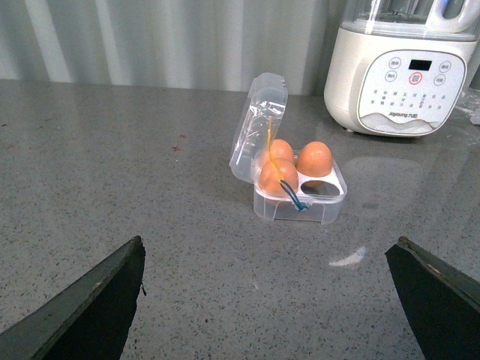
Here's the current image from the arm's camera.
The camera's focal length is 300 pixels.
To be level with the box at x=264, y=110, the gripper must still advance 20 centimetres.
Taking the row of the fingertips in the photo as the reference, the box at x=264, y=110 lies above it.
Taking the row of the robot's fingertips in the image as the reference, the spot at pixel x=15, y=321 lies below it.
